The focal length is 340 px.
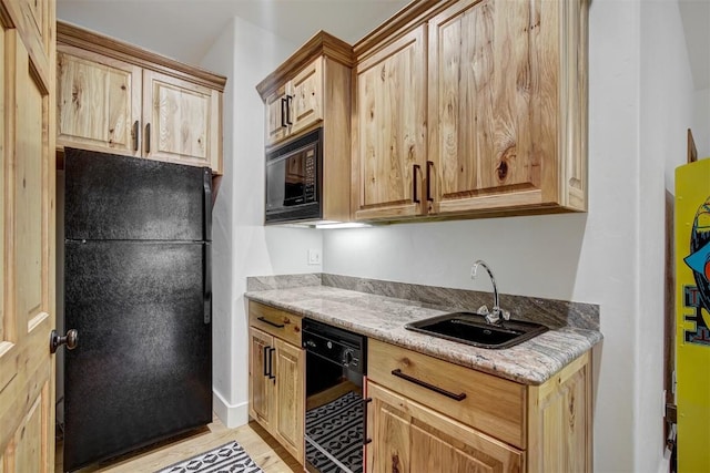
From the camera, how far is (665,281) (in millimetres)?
1805

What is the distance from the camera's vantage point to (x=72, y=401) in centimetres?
179

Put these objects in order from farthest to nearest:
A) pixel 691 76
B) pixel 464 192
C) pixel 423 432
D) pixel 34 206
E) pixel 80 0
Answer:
pixel 691 76
pixel 80 0
pixel 464 192
pixel 423 432
pixel 34 206

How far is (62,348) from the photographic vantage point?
2186 mm

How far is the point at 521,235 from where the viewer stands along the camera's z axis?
1.58 metres

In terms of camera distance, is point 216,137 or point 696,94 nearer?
point 216,137

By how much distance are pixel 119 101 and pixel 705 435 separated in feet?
11.7

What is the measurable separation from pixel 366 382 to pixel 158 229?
4.96ft

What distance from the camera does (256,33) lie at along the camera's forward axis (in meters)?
2.46

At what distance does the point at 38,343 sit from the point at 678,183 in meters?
2.63

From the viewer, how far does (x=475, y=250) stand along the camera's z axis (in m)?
1.74

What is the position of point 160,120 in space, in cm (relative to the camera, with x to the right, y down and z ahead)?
(-127, -76, 224)

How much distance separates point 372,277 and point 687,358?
1646 millimetres

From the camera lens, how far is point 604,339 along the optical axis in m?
1.32

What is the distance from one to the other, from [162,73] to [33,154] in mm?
1619

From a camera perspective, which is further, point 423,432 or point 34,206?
point 423,432

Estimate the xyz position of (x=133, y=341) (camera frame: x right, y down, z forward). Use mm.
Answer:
(-1275, 607, 1979)

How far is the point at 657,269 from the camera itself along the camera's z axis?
1598 mm

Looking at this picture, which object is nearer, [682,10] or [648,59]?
[648,59]

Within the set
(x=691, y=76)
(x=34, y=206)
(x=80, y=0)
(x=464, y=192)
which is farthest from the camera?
(x=691, y=76)

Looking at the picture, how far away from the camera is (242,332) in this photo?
2.37m

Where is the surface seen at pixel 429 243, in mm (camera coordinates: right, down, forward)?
(425, 38, 1952)

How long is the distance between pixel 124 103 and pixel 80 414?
5.88 ft
